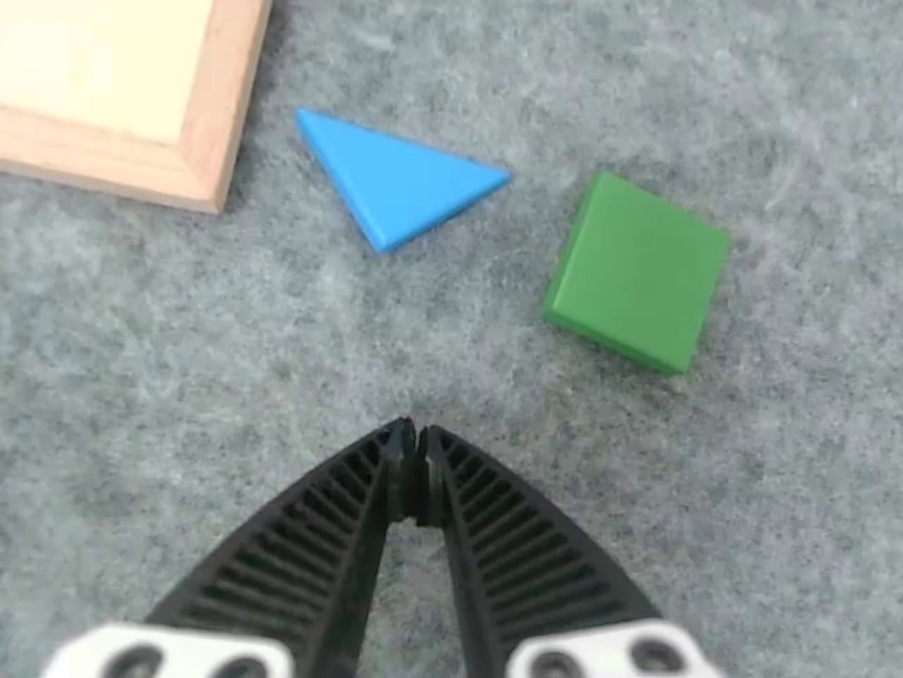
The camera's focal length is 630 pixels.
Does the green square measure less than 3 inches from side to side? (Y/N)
Y

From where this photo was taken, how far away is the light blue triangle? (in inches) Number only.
5.3

